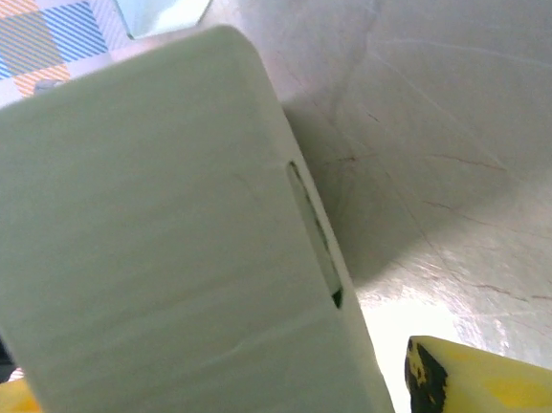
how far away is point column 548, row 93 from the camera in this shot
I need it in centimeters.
7.7 cm or so.

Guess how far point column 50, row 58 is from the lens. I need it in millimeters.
I'd estimate 668 mm.

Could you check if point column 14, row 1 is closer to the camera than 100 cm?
yes

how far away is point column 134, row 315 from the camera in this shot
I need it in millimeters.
Somewhere near 54 mm.

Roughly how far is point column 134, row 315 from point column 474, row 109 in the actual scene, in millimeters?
About 90 mm apart.

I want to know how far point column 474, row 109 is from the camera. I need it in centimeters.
I'd estimate 9.4 cm.

